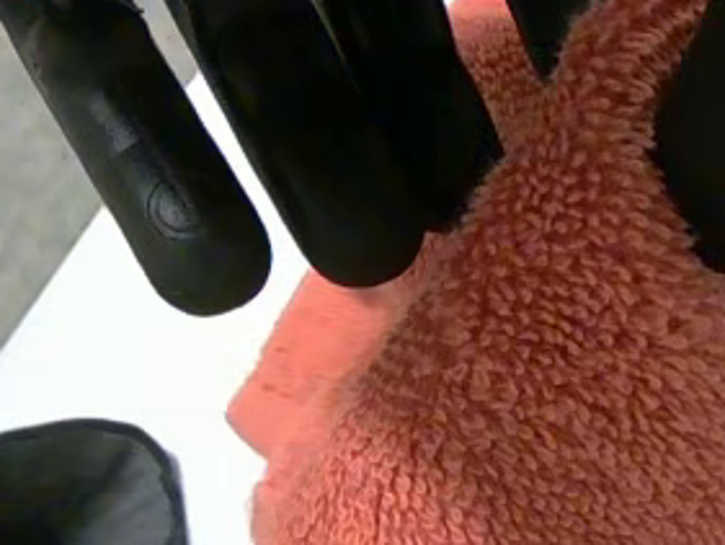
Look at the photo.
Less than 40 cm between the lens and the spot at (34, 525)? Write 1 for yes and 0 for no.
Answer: 1
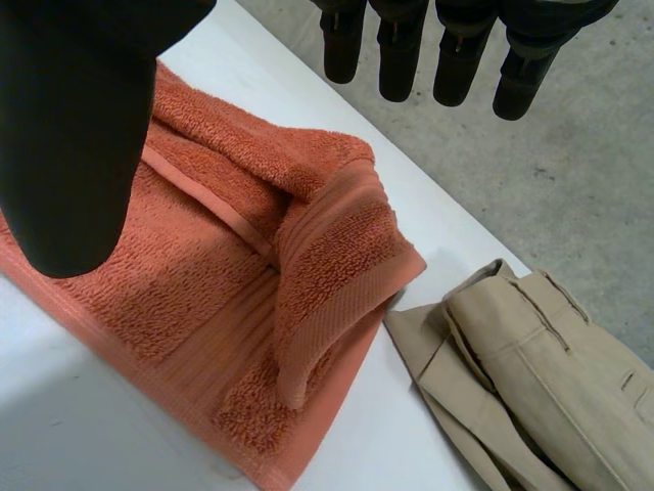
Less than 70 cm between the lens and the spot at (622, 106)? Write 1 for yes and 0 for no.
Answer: 1
